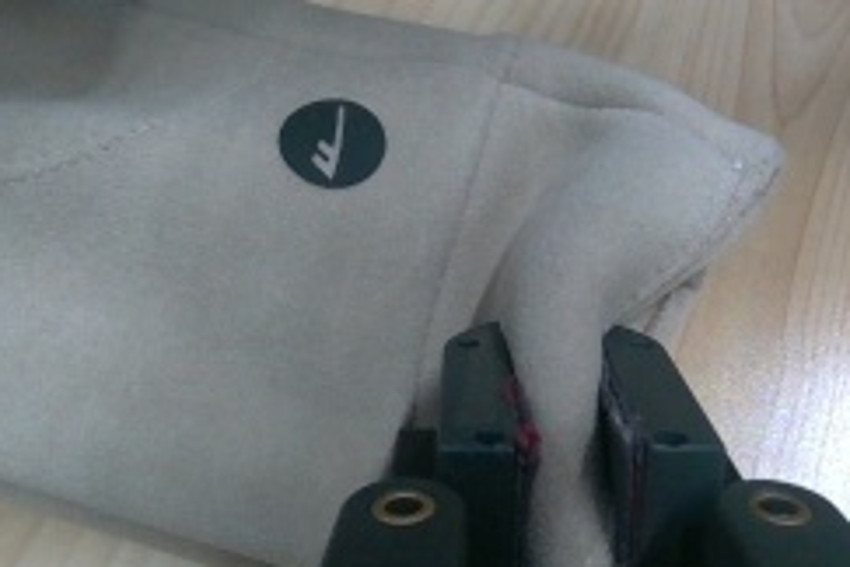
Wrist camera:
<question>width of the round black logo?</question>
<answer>roughly 24 millimeters</answer>
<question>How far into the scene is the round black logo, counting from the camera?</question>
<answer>roughly 170 millimeters</answer>
